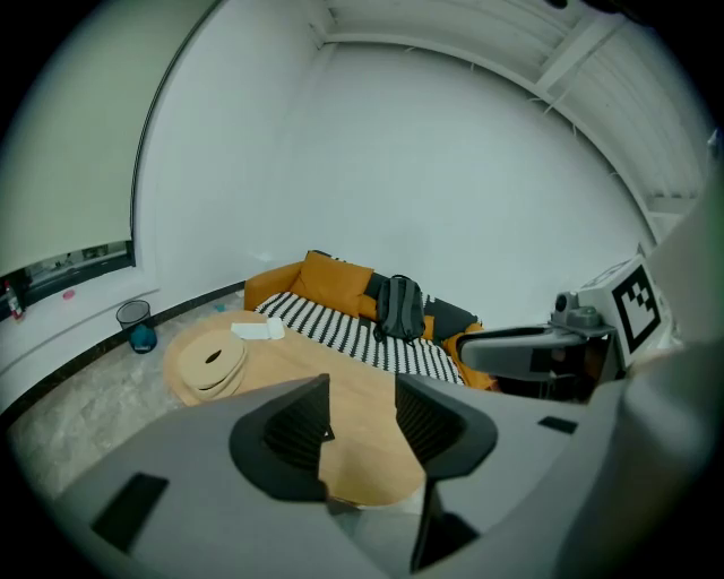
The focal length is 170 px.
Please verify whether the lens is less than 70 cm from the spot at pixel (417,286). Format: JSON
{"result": false}
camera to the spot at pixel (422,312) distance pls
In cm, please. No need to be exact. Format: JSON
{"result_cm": 114}
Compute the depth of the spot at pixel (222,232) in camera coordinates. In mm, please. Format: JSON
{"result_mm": 1102}
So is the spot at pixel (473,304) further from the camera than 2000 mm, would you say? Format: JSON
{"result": false}
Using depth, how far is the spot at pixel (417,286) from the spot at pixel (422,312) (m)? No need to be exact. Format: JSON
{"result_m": 0.20}
